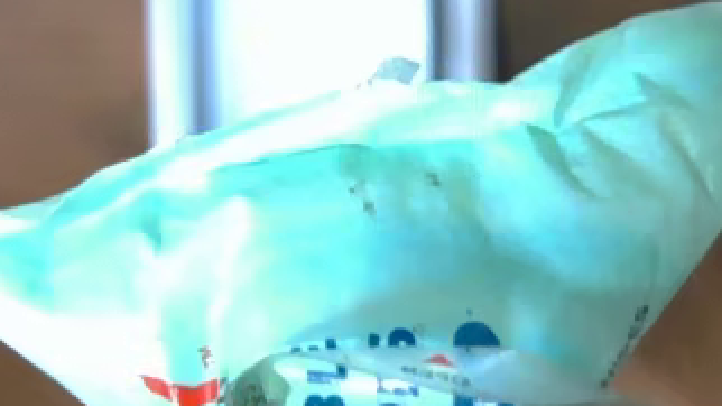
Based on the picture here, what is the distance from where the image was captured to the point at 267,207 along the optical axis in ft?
0.264

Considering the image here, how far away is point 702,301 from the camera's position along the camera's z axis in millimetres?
216

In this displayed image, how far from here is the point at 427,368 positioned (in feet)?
0.227

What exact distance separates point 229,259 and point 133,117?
0.240m

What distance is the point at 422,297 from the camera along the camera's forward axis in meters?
0.074

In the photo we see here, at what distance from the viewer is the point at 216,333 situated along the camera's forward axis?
0.078 meters

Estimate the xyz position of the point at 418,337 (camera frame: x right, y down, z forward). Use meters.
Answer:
(0.006, 0.014, 0.073)

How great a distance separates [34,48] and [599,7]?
0.243 meters

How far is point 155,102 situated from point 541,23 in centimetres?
15.6

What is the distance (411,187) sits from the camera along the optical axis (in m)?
0.079

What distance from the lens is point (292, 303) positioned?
0.249ft

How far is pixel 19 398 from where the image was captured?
11.01 inches

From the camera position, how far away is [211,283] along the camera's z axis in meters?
0.080

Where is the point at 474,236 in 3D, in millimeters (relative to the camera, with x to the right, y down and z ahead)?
(12, 4, 77)

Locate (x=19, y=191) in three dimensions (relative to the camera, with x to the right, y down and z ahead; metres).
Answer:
(-0.141, -0.005, 0.309)
